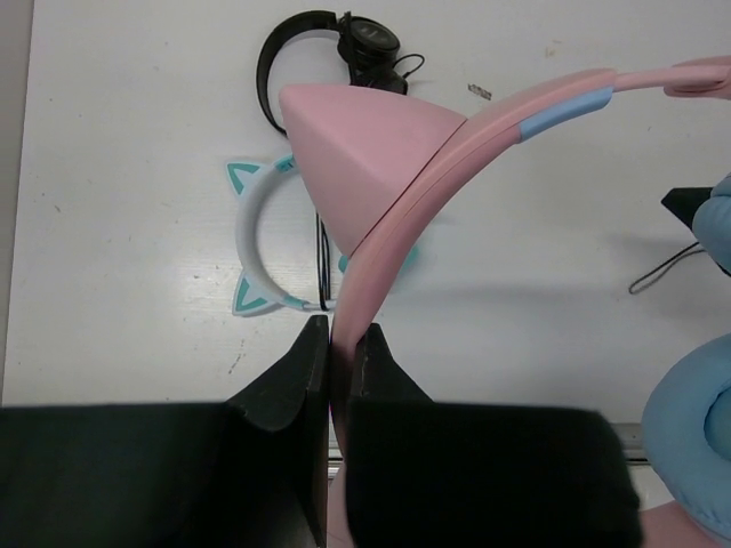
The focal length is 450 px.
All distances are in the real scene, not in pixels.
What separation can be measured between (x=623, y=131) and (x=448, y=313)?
0.302 meters

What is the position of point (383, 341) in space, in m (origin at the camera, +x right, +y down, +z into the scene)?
(0.005, 0.016, 0.115)

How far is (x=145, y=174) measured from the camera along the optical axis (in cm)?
52.1

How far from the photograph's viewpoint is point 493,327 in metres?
0.505

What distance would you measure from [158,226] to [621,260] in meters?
0.535

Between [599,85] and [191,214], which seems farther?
[191,214]

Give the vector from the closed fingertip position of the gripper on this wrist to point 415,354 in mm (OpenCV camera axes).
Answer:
(61, 69, 353)

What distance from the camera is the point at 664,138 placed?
1.727 ft

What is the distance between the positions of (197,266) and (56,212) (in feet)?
0.586

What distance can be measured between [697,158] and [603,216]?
135mm

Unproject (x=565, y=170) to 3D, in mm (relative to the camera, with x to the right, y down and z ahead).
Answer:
(235, -126, 522)

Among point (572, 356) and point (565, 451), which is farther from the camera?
point (572, 356)

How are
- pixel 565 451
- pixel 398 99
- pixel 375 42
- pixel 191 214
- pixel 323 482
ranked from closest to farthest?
pixel 565 451 → pixel 323 482 → pixel 398 99 → pixel 375 42 → pixel 191 214

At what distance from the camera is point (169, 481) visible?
0.104 ft

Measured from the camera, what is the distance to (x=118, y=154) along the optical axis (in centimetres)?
52.3

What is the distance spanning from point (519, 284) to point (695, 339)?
0.685 feet

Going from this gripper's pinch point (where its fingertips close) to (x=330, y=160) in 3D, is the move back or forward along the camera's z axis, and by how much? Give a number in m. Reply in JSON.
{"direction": "back", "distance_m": 0.030}

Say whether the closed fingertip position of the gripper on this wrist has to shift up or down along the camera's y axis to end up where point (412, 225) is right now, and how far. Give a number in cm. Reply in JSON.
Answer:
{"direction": "up", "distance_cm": 3.0}

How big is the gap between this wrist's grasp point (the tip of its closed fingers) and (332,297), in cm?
34.6

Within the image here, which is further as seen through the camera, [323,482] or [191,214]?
[191,214]

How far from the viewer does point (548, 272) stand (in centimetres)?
51.1

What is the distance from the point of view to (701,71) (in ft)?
0.369

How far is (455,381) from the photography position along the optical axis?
49.9 centimetres

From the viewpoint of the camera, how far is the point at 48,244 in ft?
1.681

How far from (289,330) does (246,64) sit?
1.055ft

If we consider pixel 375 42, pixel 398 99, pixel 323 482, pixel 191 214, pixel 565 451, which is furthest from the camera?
pixel 191 214

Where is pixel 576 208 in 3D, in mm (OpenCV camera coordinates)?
(244, -81, 518)
